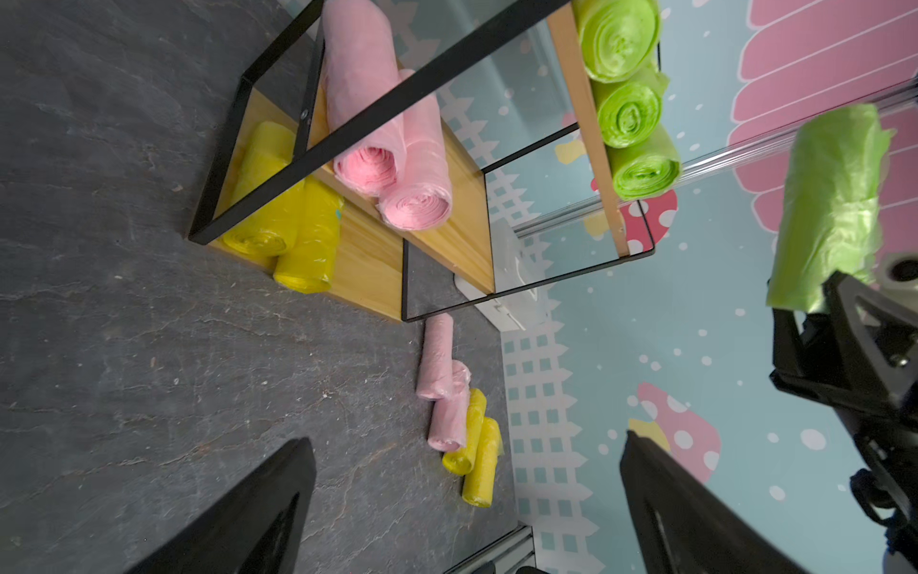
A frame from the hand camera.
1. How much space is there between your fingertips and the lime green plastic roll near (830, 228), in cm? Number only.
29.7
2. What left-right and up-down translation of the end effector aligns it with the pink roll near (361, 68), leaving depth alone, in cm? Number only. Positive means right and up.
-6.8, 10.9
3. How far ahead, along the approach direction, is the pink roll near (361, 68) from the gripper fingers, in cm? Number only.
19.1
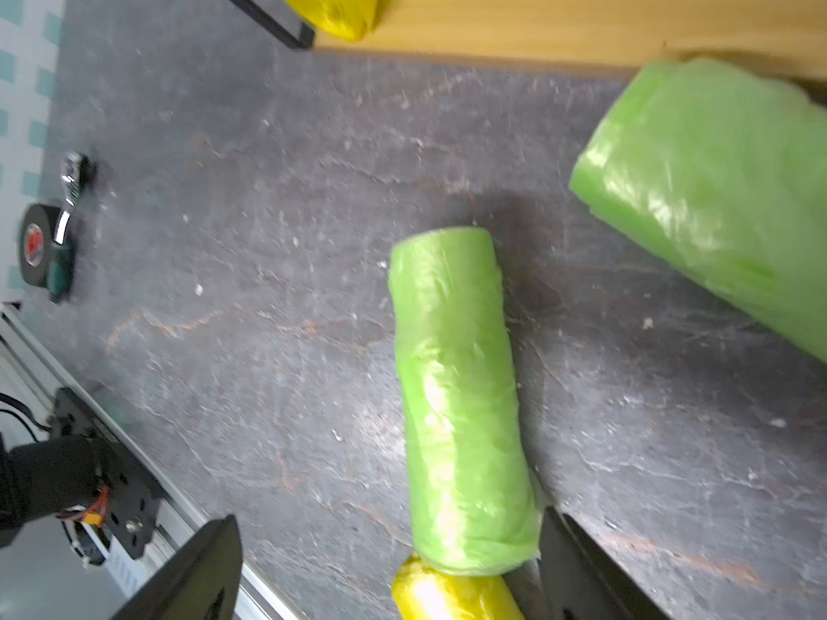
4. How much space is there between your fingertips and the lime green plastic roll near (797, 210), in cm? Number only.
14.4
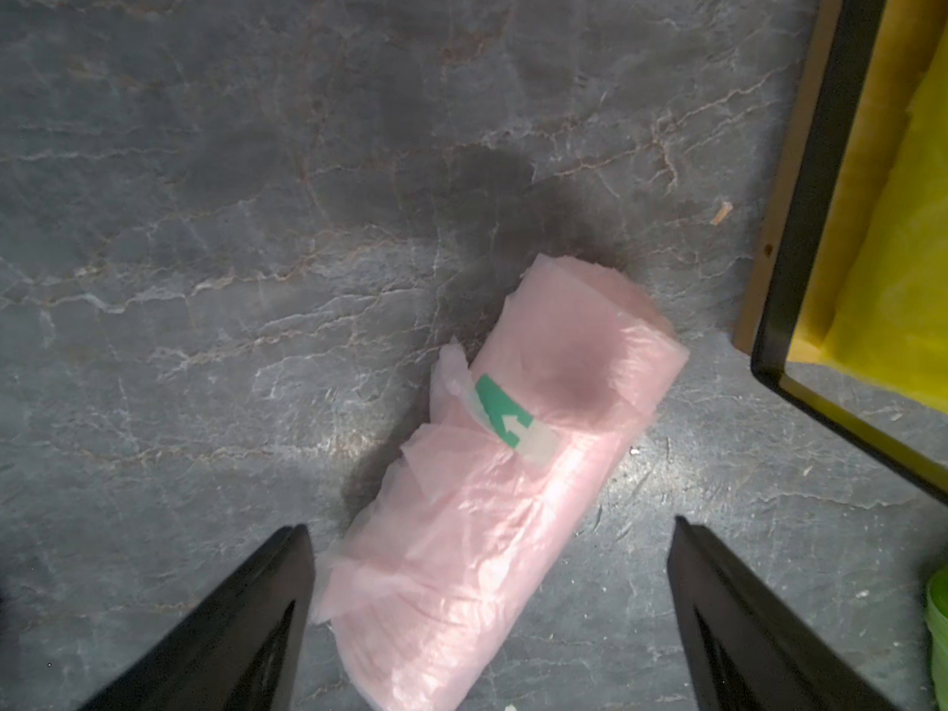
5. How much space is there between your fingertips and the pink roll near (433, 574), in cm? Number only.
4.1
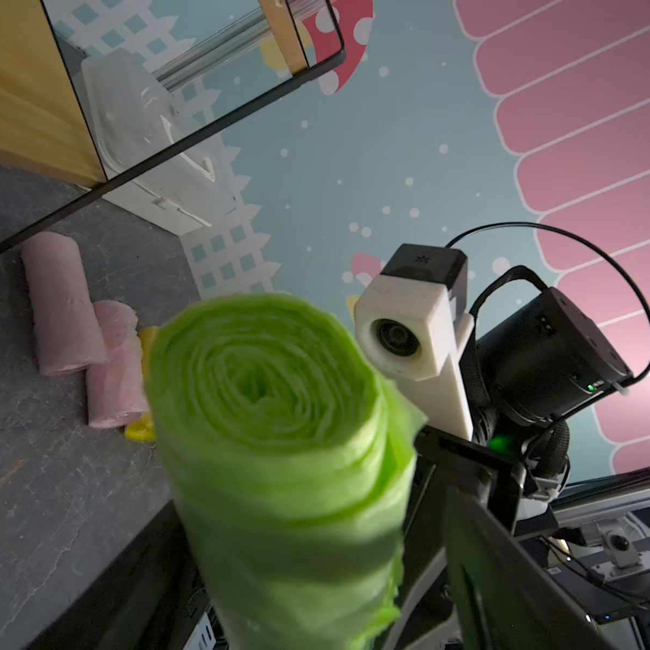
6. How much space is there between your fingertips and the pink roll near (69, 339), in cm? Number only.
35.3
